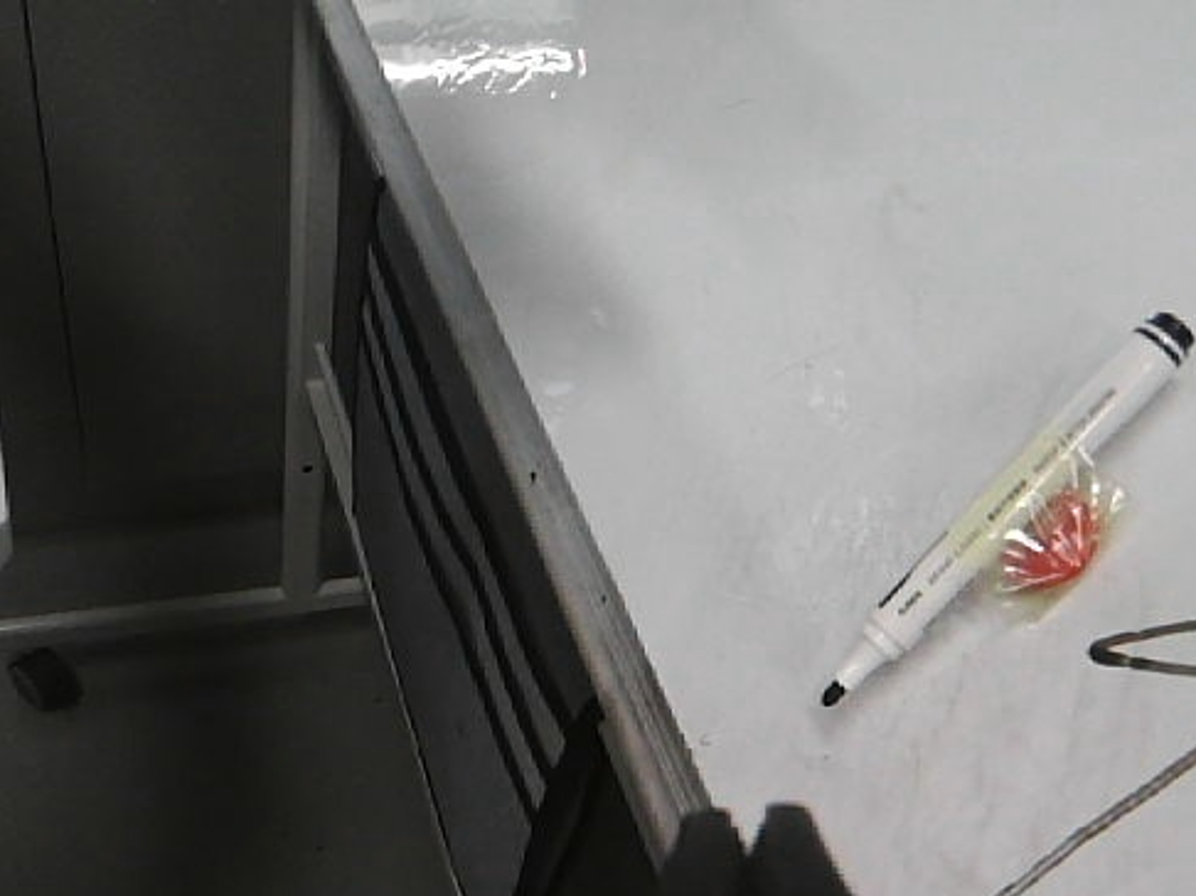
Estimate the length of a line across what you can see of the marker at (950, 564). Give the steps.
Actual span ≈ 14.2 cm
Opposite edges: (822, 699), (1182, 324)
Apparent span = √((1182 − 822)² + (699 − 324)²) = 520 px
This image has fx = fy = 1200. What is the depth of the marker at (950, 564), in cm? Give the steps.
Depth = focal length × actual span / apparent span = 1200 × 14.2 / 520 = 32.8 cm
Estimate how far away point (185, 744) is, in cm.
135.9
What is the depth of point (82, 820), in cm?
127.8
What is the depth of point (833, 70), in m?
0.431
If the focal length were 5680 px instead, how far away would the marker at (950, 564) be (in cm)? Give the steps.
Depth = focal length × actual span / apparent span = 5680 × 14.2 / 520 = 155.1 cm
